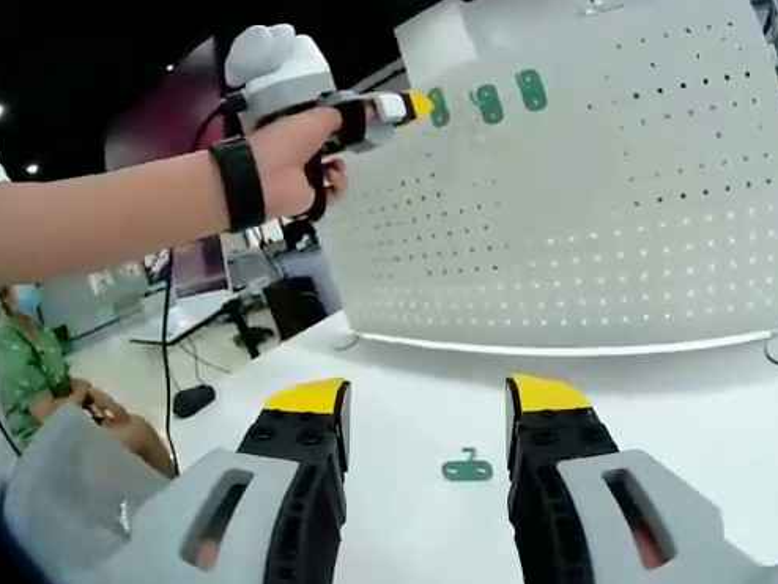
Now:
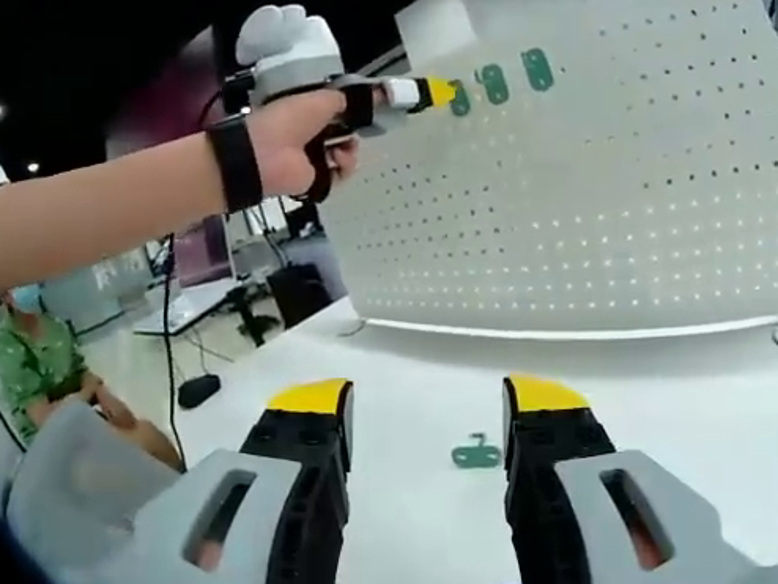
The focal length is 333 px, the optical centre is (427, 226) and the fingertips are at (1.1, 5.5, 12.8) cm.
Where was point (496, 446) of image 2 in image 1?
[488, 459]
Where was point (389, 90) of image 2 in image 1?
[380, 106]
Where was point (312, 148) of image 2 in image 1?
[311, 168]
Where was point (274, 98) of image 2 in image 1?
[271, 119]
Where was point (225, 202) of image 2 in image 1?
[228, 218]
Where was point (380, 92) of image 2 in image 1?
[371, 108]
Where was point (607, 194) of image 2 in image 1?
[599, 212]
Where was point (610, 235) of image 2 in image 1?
[602, 253]
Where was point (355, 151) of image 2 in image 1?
[349, 168]
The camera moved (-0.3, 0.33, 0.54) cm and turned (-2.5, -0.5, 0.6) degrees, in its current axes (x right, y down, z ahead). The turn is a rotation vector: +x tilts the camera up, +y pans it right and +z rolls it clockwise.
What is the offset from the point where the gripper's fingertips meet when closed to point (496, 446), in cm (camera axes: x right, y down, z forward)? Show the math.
Match in image 1: (488, 459)
Lens distortion: too large to triangulate
Depth by eye: about 22.6 cm
Right of the camera: about 5.7 cm
Down from the camera: about 18.1 cm
Offset = (right, down, depth) - fingertips = (5.7, 18.1, 22.6) - (1.1, 5.5, 12.8) = (4.6, 12.6, 9.8) cm
Between the fingers? no
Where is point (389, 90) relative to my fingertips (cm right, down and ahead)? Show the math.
Match in image 1: (380, 106)
Lens distortion: small
With the camera's turn undone = (380, 106) rotated by (2.5, 0.5, -0.6) degrees = (381, 90)
Parallax in x = 381 - 389 = -8 px, too small to triangulate
Depth by eye: about 24.0 cm
Right of the camera: about -2.9 cm
Down from the camera: about -10.4 cm
Offset = (right, down, depth) - fingertips = (-2.9, -10.4, 24.0) - (1.1, 5.5, 12.8) = (-4.0, -15.9, 11.2) cm
Between the fingers? no
